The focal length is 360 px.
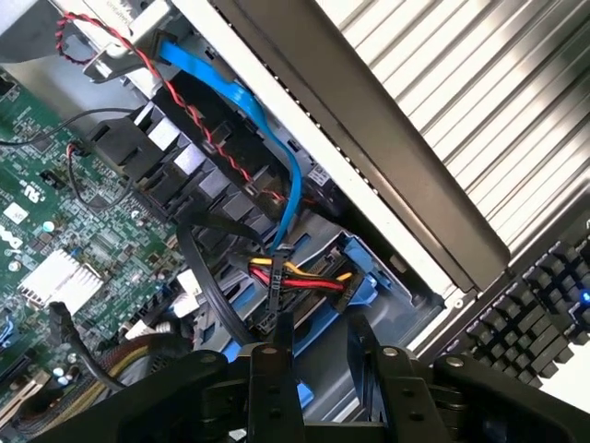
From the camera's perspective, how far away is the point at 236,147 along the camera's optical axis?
216mm

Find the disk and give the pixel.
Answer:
(320,354)

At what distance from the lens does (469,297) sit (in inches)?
7.44

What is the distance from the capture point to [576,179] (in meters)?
0.39

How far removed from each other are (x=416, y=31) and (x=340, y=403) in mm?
321

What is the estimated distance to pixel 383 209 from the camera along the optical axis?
17.0cm

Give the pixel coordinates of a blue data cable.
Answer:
(277, 138)

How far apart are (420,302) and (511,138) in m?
0.27

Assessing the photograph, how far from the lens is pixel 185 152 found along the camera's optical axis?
8.50 inches

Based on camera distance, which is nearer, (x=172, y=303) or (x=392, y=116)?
(x=392, y=116)

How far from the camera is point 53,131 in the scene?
254 millimetres

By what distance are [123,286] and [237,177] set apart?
0.517 feet

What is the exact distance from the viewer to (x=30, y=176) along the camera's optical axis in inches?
10.75

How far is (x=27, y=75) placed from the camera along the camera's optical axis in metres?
0.27

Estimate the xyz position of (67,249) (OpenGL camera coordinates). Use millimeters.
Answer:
(-181, -19, -287)

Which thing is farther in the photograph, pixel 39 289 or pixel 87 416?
pixel 39 289

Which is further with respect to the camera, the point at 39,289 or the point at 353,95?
the point at 39,289

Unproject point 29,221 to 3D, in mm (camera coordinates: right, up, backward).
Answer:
(-206, 3, -278)

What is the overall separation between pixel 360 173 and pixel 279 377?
0.10m
